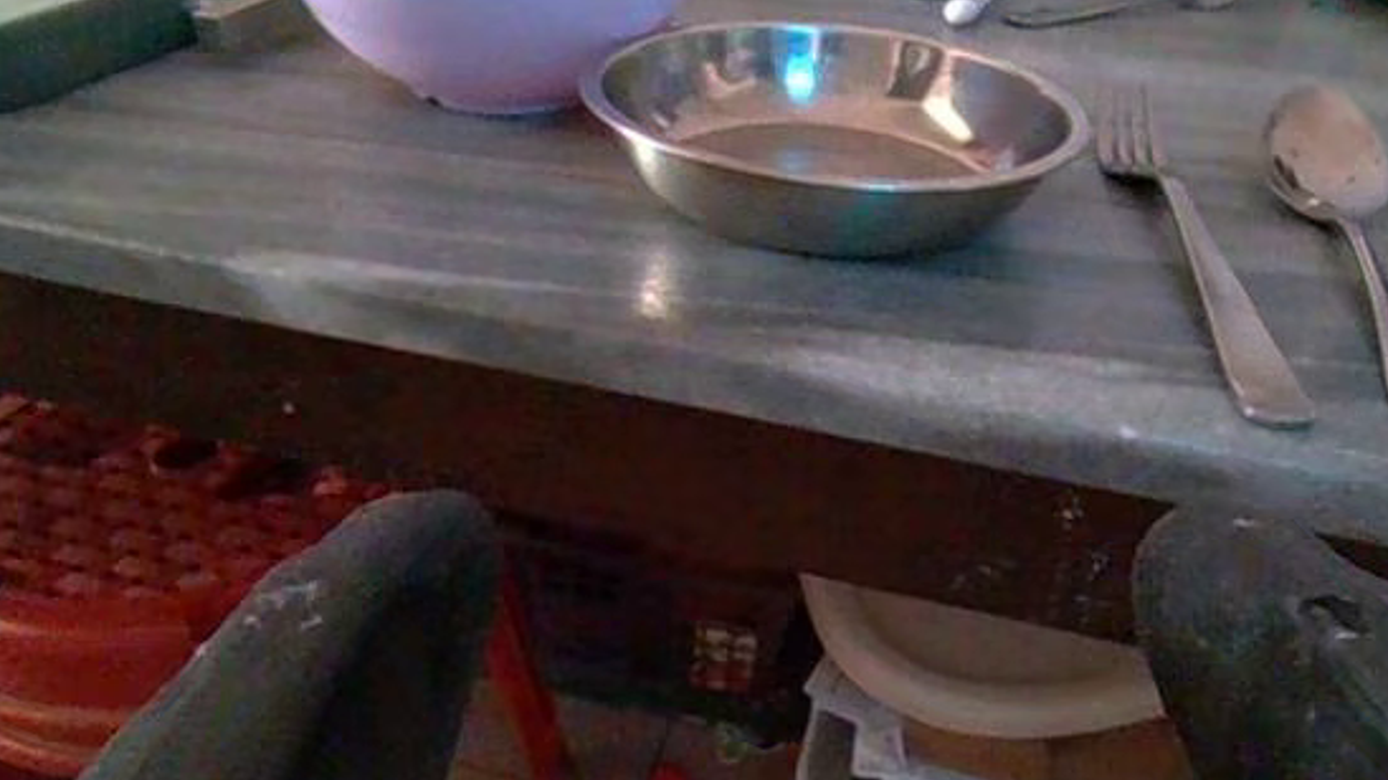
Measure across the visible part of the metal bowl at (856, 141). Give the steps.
Actual span: about 12.0 cm
Opposite edges: (603, 119), (1067, 161)
Span in pixels = sqrt((1067 - 603)^2 + (161 - 119)^2) = 466 px
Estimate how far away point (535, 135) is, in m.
0.325
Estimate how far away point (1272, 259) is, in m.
0.293
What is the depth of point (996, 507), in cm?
23.8
